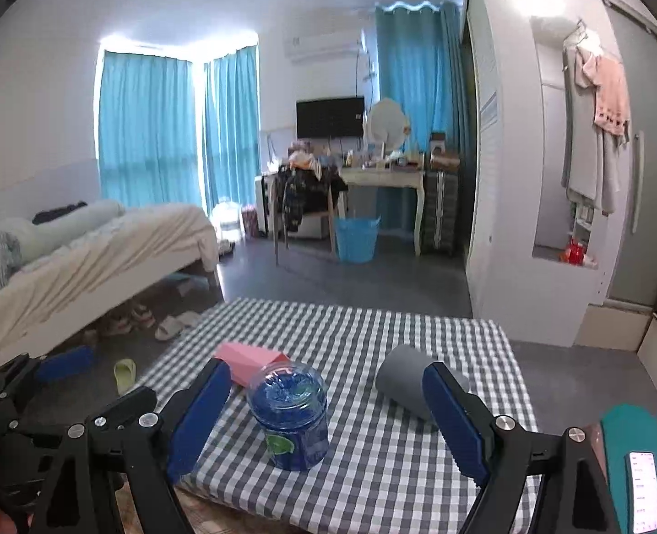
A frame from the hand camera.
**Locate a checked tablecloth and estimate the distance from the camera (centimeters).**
(373, 474), 23 cm

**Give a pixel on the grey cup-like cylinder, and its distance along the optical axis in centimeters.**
(408, 384), 30 cm

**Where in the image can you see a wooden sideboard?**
not in the image

